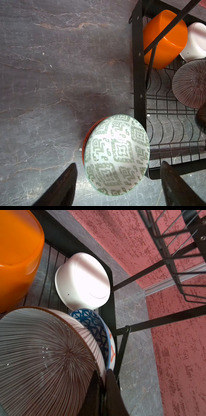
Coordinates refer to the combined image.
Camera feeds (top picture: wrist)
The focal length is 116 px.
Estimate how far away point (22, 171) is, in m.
0.208
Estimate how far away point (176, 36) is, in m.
0.260
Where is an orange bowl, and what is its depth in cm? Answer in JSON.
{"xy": [166, 40], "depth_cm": 24.7}
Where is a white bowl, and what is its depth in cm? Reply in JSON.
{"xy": [199, 42], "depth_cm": 33.2}
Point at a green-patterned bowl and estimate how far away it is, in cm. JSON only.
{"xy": [115, 155], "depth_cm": 21.7}
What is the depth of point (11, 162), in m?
0.204
